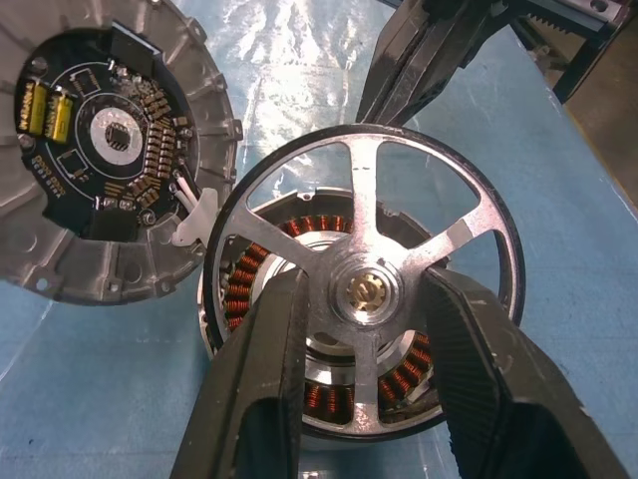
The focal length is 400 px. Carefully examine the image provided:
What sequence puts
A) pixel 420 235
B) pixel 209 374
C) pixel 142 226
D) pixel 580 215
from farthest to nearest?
pixel 580 215 > pixel 420 235 > pixel 142 226 > pixel 209 374

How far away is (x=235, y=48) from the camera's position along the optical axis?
10.99 inches

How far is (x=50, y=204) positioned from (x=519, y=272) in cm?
11.6

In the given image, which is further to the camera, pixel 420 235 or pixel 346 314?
pixel 420 235

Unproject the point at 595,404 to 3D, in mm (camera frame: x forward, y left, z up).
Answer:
(166, -117, -68)

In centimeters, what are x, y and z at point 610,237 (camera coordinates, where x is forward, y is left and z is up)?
(22.7, -16.9, 0.4)

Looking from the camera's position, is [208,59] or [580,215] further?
[580,215]

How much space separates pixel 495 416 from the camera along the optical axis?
60mm

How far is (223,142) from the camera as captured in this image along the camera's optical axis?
0.454ft

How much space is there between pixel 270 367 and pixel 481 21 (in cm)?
15.1

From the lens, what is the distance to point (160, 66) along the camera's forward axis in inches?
4.60

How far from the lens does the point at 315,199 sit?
0.455 feet

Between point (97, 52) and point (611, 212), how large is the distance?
0.906 feet

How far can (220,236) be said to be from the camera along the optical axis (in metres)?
0.100

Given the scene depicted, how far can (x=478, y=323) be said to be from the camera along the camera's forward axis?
69 millimetres

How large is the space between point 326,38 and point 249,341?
297 millimetres

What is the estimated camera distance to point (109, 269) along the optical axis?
102 millimetres

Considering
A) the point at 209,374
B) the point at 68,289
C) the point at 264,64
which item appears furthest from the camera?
the point at 264,64

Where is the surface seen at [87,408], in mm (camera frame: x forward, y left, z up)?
(135, 80, -57)

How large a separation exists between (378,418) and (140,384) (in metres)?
0.091

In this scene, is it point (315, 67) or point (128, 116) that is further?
point (315, 67)

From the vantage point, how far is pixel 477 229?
0.096 m

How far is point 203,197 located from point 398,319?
75 millimetres
